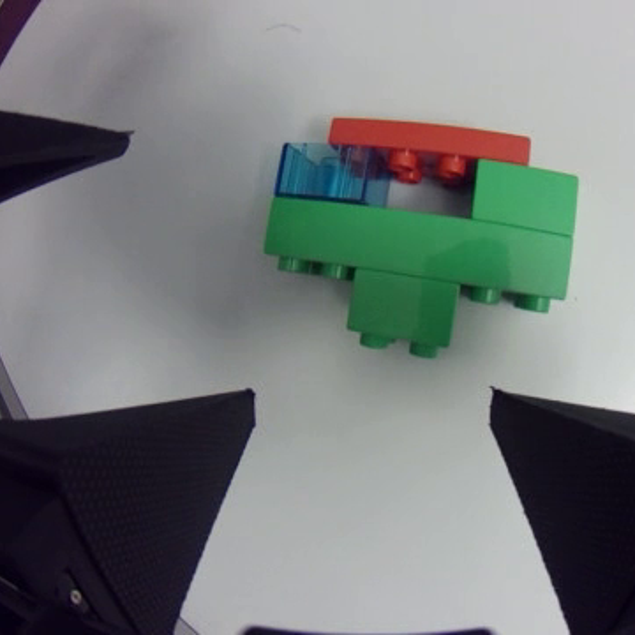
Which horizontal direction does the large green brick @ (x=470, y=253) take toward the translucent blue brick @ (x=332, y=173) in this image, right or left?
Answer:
left
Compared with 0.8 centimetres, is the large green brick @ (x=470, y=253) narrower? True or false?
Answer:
false
